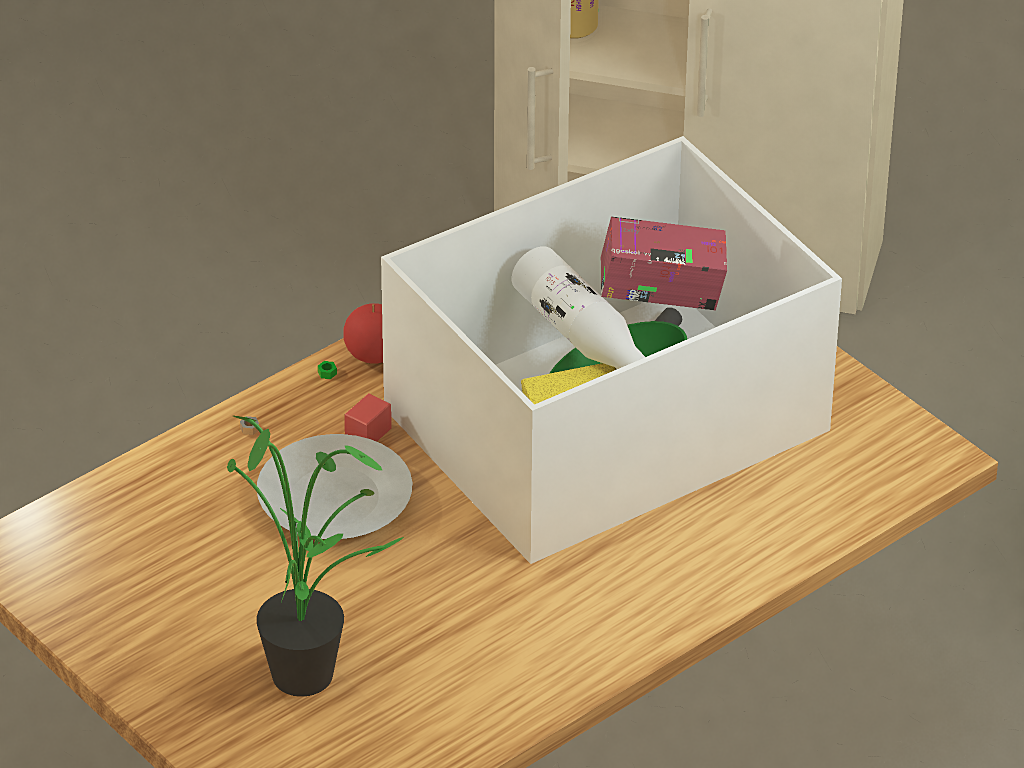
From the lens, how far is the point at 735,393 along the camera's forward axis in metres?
4.289

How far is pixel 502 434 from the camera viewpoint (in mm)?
4199

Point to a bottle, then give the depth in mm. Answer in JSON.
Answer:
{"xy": [574, 308], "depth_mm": 4317}

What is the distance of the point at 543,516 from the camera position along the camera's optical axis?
4.224m

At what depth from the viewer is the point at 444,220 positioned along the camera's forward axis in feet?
19.498

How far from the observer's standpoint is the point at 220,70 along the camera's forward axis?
20.421 feet

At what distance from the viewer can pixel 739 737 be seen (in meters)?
5.137

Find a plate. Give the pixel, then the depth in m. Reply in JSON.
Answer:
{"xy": [338, 485], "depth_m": 4.345}

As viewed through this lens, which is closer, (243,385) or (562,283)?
(562,283)

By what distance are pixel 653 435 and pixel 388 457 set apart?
0.309m

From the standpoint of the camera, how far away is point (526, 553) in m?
4.257

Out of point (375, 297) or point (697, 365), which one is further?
point (375, 297)

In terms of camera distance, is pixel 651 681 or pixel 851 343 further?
pixel 851 343

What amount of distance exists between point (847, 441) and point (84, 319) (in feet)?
5.539

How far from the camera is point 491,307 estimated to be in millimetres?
4441

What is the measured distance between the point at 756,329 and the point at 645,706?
1.052 meters

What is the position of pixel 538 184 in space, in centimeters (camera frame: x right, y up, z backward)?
(3.7, 28.1, -557.4)

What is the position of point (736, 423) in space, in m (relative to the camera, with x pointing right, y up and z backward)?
(0.245, -0.043, -4.320)

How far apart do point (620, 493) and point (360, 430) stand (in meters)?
0.311
